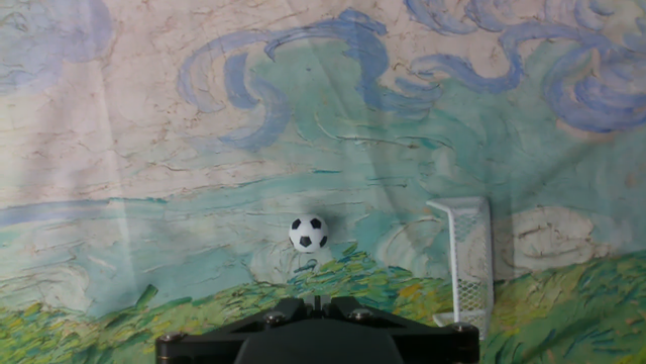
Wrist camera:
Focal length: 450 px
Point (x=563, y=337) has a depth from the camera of 44.3 cm.
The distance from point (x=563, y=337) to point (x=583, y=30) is 29.1 cm.
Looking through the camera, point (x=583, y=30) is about 42.6 cm away.
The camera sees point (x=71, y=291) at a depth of 39.9 cm.
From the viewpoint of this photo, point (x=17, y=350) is 39.7 cm away.
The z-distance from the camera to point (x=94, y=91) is 39.1 cm.
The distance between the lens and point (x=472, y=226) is 42.8 cm.
